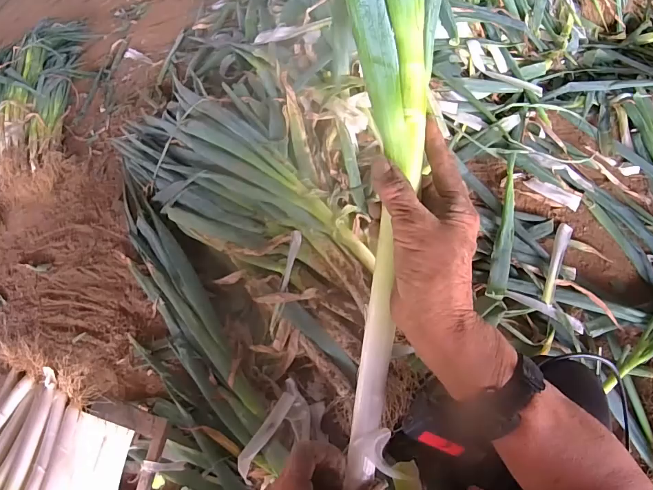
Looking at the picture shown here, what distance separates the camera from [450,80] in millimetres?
1008

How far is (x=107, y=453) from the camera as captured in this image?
55.7 cm

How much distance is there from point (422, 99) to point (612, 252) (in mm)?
793

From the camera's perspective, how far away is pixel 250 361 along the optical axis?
813mm

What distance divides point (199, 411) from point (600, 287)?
897mm

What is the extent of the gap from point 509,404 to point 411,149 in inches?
7.49

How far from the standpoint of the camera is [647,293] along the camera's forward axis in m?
0.764

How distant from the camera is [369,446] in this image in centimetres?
32.0

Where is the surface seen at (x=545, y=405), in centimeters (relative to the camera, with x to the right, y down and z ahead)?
(15.1, 10.0, 24.3)

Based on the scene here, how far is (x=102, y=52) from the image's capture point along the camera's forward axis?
5.548 feet

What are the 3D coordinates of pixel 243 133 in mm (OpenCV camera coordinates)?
(-175, -247, 890)

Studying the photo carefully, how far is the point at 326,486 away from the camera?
32.6cm

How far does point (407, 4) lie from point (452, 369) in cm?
27.3

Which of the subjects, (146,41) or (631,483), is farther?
(146,41)

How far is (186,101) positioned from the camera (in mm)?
1018

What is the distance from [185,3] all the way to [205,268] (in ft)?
4.997

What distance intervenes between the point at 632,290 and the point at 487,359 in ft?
2.575

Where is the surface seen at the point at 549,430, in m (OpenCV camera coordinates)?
(0.153, 0.115, 0.234)

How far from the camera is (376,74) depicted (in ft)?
0.964
